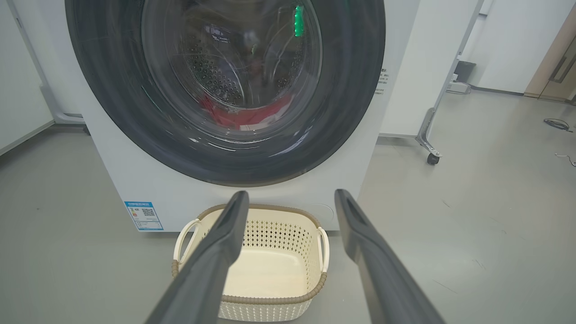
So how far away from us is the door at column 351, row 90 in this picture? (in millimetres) roughly 375 millimetres
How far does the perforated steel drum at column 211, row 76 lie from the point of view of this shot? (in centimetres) roughly 44.7 centimetres
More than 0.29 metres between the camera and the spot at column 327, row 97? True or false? true
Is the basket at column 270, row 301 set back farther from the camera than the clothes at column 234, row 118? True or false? false
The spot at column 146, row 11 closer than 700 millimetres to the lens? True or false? true
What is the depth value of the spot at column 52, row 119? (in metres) roughly 0.960 metres
